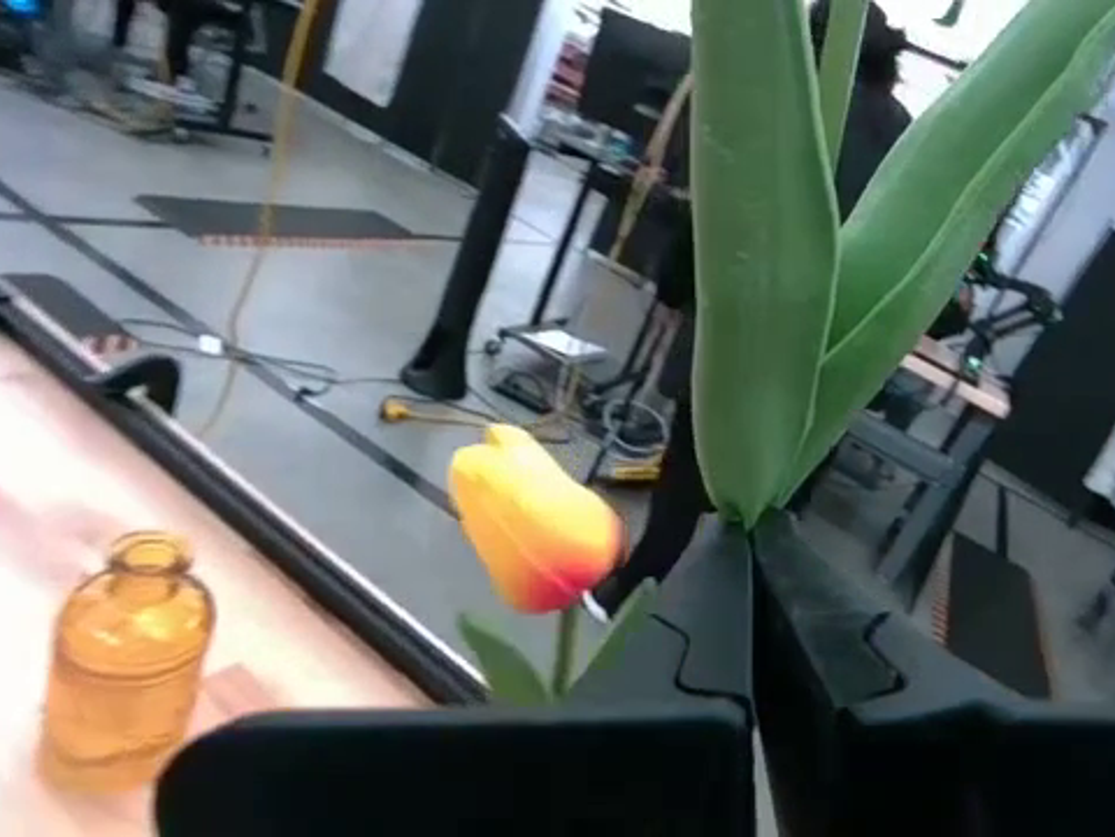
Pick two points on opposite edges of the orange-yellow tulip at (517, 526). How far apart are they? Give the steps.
Actual size ≈ 2.7 cm
Edge pixels: (484, 560), (568, 476)
Size in the image = √((568 − 484)² + (560 − 476)²) = 119 px
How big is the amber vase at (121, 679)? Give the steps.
Actual size ≈ 13.1 cm
Edge pixels: (96, 789), (155, 533)
Size in the image = √((155 − 96)² + (789 − 533)²) = 263 px
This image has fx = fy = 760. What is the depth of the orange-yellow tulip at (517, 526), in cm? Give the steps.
Depth = focal length × actual size / size in the image = 760 × 2.7 / 119 = 17.2 cm
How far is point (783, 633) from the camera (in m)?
0.078
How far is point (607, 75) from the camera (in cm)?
317.1
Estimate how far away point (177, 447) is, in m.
0.607
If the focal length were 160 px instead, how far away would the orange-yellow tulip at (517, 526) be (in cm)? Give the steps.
Depth = focal length × actual size / size in the image = 160 × 2.7 / 119 = 3.6 cm
